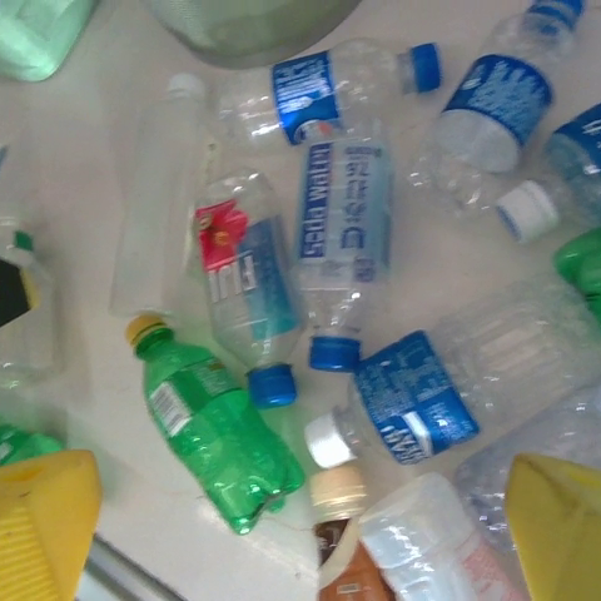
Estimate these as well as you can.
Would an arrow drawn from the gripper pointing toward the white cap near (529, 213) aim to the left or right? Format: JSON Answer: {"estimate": "right"}
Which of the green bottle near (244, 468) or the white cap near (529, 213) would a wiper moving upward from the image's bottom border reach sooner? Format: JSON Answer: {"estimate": "the green bottle"}
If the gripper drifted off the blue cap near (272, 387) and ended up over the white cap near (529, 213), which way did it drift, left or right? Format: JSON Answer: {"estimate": "right"}
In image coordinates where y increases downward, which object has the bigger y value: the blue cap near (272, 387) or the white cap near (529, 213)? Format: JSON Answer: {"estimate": "the blue cap"}
